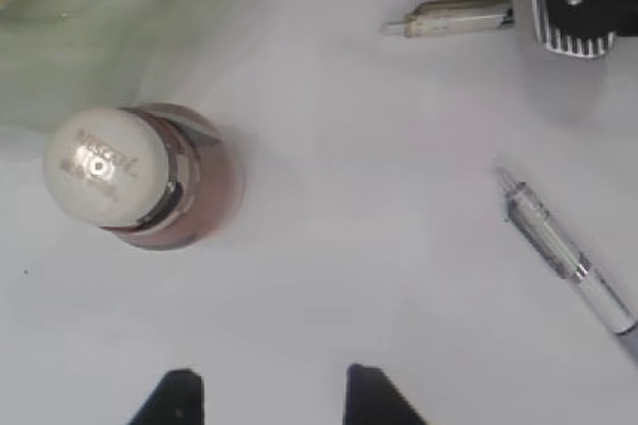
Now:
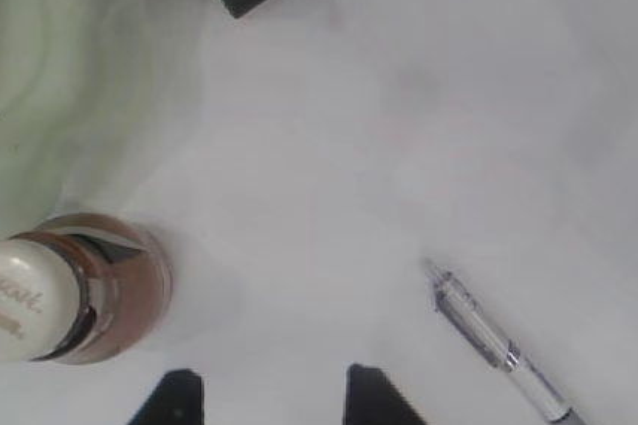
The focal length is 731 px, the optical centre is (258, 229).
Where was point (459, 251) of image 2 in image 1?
[534, 161]
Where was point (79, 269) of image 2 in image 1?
[168, 144]
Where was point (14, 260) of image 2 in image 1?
[111, 125]
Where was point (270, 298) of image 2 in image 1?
[339, 202]
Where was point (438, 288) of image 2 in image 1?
[511, 197]
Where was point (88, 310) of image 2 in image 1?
[174, 187]
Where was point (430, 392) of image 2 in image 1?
[494, 301]
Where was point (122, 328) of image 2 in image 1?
[202, 212]
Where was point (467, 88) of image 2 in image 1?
out of view
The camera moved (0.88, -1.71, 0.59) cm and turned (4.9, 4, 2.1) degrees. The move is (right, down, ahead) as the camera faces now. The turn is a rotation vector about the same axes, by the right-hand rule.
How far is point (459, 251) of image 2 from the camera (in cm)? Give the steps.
In image 1: (534, 161)
Lens distortion: small
With the camera's turn undone = (534, 161) rotated by (-4.9, -4, -2.1) degrees = (474, 216)
Shift in y = 216 - 251 = -35 px
Pixels from centre = 216 - 229 = -13 px
Depth = (focal length * move down - pixels from centre * move ahead) / shift = (731 * (-1.71) - (-13) * 0.59) / (-35) = (-1250.01 - (-7.67)) / (-35) = -1242.34 / (-35) = 35.5 cm
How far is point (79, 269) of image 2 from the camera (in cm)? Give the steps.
In image 1: (168, 144)
Lens distortion: small
With the camera's turn undone = (168, 144) rotated by (-4.9, -4, -2.1) degrees = (114, 211)
Shift in y = 211 - 269 = -58 px
Pixels from centre = 211 - 229 = -18 px
Depth = (focal length * move down - pixels from centre * move ahead) / shift = (731 * (-1.71) - (-18) * 0.59) / (-58) = (-1250.01 - (-10.62)) / (-58) = -1239.39 / (-58) = 21.4 cm
